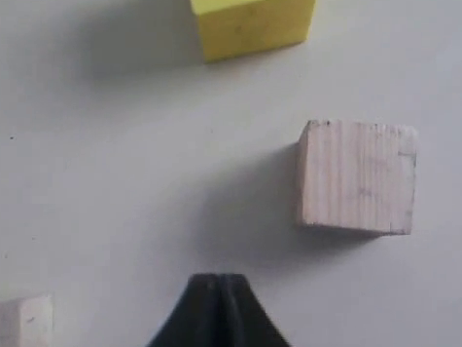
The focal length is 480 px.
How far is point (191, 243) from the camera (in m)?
0.269
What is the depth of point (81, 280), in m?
0.271
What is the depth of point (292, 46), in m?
0.279
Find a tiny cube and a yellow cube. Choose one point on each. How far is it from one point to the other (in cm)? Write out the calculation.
Tiny cube: pixel (356, 184), depth ≈ 22.0 cm
Yellow cube: pixel (250, 11), depth ≈ 23.1 cm
Gap in the image plane ≈ 9.6 cm
Depth gap = 23.1 − 22.0 = 1.1 cm
Straight-line distance = √(gap in the image plane² + depth gap²) = √(9.6² + 1.1²) = 9.7 cm
